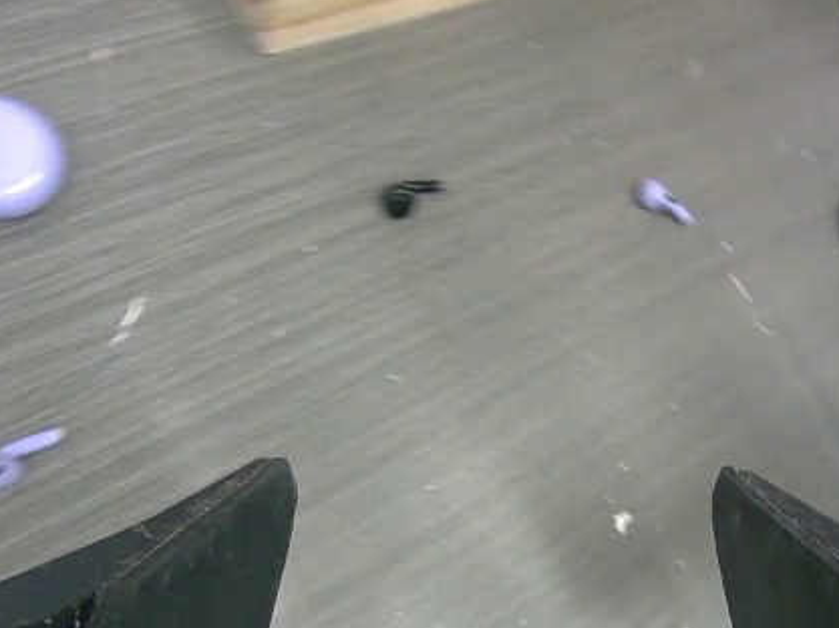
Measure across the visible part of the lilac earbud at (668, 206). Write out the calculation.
Physical span: about 3.8 cm
Edges: (636, 185), (693, 223)
Span in the image = sqrt((693 - 636)^2 + (223 - 185)^2) = 69 px
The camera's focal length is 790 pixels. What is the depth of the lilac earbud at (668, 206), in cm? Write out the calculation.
Depth = focal length * physical span / span in the image = 790 * 3.8 / 69 = 43.5 cm
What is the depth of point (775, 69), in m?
0.49
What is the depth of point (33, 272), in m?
0.32
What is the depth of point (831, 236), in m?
0.47
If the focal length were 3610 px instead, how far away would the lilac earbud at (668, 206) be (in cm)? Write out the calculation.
Depth = focal length * physical span / span in the image = 3610 * 3.8 / 69 = 198.8 cm
